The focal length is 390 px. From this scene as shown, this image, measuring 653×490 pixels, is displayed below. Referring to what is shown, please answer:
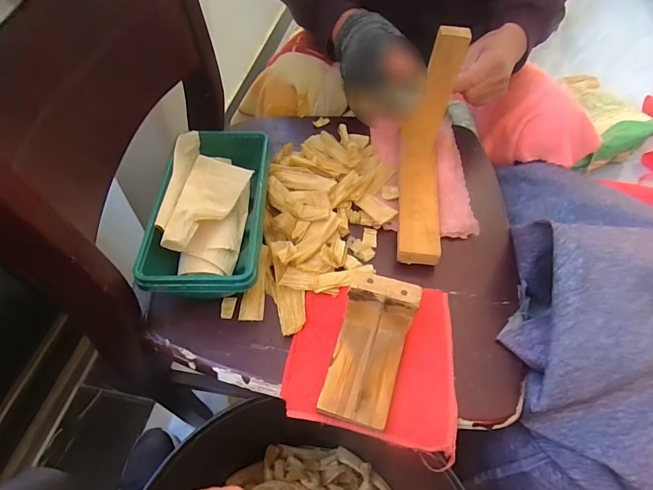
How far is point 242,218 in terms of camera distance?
45.8 cm

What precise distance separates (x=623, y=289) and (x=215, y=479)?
1.706 ft

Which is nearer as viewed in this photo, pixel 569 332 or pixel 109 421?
pixel 569 332

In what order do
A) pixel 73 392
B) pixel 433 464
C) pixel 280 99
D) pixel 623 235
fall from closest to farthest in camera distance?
pixel 433 464
pixel 623 235
pixel 280 99
pixel 73 392

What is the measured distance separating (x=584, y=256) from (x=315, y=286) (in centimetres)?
24.9

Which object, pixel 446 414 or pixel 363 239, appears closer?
pixel 446 414

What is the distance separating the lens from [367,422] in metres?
0.33

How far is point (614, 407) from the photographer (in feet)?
1.15

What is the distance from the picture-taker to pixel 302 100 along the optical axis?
61.3 cm

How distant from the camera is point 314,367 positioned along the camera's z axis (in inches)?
14.54

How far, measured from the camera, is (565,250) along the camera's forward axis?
35.5cm

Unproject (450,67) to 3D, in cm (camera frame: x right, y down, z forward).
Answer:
(13.5, -19.3, 42.7)

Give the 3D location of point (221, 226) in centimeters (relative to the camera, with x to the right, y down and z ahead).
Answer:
(-11.6, -2.1, 43.3)

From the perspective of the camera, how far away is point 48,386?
0.73 meters

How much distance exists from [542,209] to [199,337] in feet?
1.64

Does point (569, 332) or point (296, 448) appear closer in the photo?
point (569, 332)

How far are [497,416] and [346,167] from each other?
1.087ft

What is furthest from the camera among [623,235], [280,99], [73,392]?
[73,392]

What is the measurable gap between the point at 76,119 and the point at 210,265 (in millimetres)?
172

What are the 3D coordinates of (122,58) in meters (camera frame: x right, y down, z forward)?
(-0.201, -0.184, 0.387)

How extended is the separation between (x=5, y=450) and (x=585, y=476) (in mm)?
847

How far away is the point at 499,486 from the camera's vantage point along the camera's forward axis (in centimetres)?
42.0

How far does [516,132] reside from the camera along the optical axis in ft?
2.06
